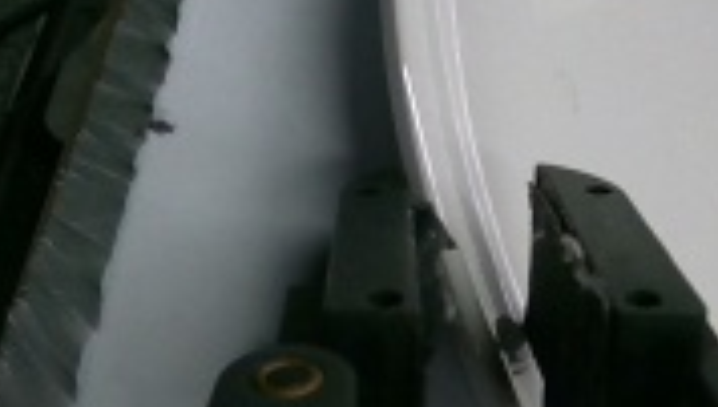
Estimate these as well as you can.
Which object has the greater depth, the point at (651,199) or the point at (207,312)? point at (651,199)
In this picture, how far from the camera is the plate at (695,38)? In cm, please. Number only. 19.8
Which lies at the greater depth: the point at (195,215) or the point at (623,380)? point at (195,215)
Depth reading at the point at (179,247)? In cm, please. Number only. 11.0
How far is the plate at (695,38) away from the point at (623,380)? In cm, please. Number only. 14.5
More than 20 centimeters between the camera and the point at (175,304)? Write 1 for yes and 0 for no. 0
